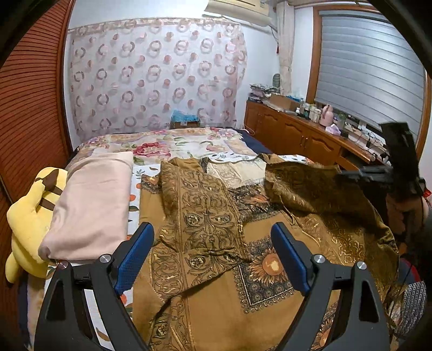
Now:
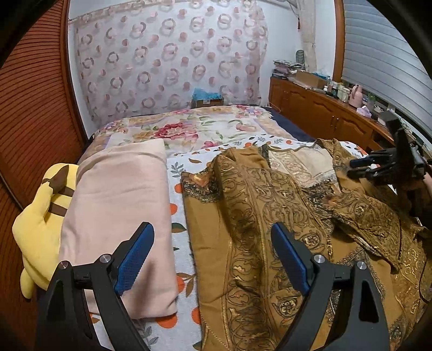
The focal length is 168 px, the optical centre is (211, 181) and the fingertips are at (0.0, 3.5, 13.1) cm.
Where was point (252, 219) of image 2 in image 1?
[174, 199]
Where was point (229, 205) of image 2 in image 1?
[164, 193]
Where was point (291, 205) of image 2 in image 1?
[211, 195]
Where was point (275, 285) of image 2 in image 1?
[188, 245]
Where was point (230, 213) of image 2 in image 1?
[164, 198]
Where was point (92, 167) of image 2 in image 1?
[80, 167]
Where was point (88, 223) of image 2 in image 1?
[75, 201]
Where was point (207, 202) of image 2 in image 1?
[155, 193]
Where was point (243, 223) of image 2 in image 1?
[170, 203]
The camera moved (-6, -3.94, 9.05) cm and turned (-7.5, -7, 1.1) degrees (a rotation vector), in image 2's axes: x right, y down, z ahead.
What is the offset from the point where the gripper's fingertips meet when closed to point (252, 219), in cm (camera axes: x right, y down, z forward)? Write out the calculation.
Match in image 1: (174, 199)
Lens distortion: small
Without the rotation = (174, 199) rotated by (7.5, 7, -1.1) degrees = (195, 177)
Parallax in x = 195 - 252 = -57 px
Pixels from centre = 195 - 211 = -16 px
Depth = (focal length * move right - pixels from centre * move ahead) / parallax = (168 * (-6) - (-16) * 9.05) / (-57) = (-1008 - (-144.8)) / (-57) = -863.2 / (-57) = 15.1 cm
Right of the camera ~ 3.9 cm
Down from the camera ~ 3.6 cm
From the fingertips = (right, down, depth) - fingertips = (3.9, 3.6, 15.1) - (0.0, 3.5, 13.1) = (3.9, 0.1, 2.0) cm
If I closed now, would that point be between the fingertips? no
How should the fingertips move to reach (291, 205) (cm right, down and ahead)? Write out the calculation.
Match in image 1: (211, 195)
Lens distortion: too large to triangulate
Depth ~ 17.1 cm
Right of the camera ~ 8.9 cm
Down from the camera ~ 2.7 cm
From the fingertips = (right, down, depth) - fingertips = (8.9, 2.7, 17.1) - (0.0, 3.5, 13.1) = (8.9, -0.8, 4.0) cm
If I closed now, would that point be between the fingertips? no
